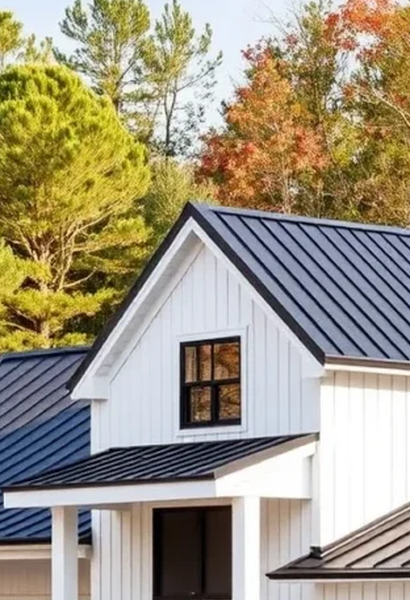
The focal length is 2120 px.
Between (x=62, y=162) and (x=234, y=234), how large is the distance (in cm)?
2307

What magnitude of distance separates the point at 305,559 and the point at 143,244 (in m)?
26.9

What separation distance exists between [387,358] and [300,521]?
2.15m

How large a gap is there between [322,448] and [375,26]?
91.4 feet

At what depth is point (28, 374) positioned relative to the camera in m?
35.5

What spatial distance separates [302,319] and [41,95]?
2516 centimetres

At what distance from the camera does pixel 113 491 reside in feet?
81.9

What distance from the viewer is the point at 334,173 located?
52384 millimetres

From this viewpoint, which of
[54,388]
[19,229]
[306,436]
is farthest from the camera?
[19,229]

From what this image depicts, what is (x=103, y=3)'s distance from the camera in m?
65.0

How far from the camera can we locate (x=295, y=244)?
27008mm

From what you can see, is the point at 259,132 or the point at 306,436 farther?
the point at 259,132

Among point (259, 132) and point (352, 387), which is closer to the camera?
point (352, 387)

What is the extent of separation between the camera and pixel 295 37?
5473 cm

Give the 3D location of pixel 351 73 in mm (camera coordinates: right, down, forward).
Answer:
(3701, -5722, 53819)

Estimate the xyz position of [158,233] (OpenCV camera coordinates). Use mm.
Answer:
(-1119, -1590, 50997)

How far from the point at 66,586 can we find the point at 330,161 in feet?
90.4

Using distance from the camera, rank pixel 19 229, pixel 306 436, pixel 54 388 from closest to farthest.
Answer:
1. pixel 306 436
2. pixel 54 388
3. pixel 19 229

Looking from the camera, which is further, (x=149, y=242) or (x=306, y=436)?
(x=149, y=242)

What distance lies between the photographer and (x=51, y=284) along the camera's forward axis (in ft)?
168

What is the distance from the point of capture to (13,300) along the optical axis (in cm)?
4804

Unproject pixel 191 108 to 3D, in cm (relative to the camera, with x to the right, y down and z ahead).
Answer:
(-43, -600, 6688)

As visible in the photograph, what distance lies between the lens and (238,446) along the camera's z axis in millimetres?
25125
